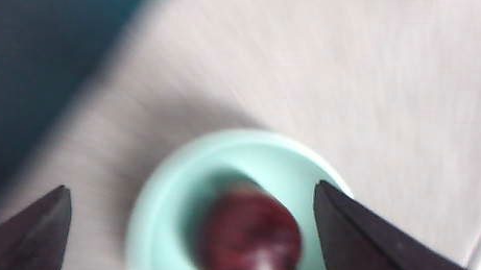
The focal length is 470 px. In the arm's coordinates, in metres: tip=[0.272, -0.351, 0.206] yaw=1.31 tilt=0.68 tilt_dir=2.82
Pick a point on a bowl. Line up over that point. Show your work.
Bowl: at (167, 228)
Going straight down, the gripper lands at: (182, 222)
Error right in the image: about -0.008 m
Error up in the image: about -0.004 m
Image right, in the arm's axes = (cos(yaw), sin(yaw)) = (cos(1.31), sin(1.31)) = (0.258, 0.966)
Image up, in the arm's axes = (-sin(yaw), cos(yaw)) = (-0.966, 0.258)
Move = error right * image right + error up * image up = -0.008 * (0.258, 0.966) + (-0.004) * (-0.966, 0.258) = (0.002, -0.009) m
New position = tip + move = (0.272, -0.351) + (0.002, -0.009) = (0.274, -0.360) m
Distance to move = sqrt(0.002^2 + (-0.009)^2) = 0.009 m
Already lined up (within 0.02 m)? 0.009 < 0.02, so yes
